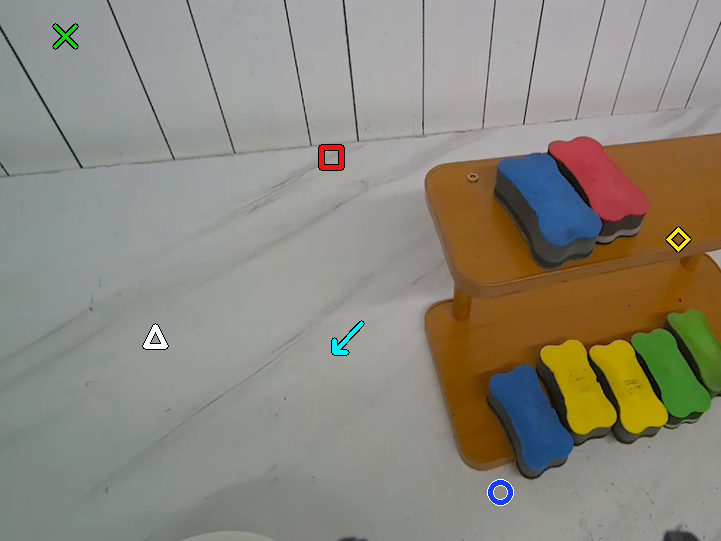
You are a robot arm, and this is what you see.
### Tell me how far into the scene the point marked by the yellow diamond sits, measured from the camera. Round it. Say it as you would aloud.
twenty-five centimetres

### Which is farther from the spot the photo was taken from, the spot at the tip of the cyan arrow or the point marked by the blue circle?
the spot at the tip of the cyan arrow

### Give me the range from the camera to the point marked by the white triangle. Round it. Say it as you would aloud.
forty-two centimetres

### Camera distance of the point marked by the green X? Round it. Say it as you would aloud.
forty-nine centimetres

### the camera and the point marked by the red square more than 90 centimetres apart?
no

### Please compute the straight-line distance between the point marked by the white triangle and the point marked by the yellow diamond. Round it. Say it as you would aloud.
thirty-seven centimetres

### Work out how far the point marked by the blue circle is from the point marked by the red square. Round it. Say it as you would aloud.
thirty-six centimetres

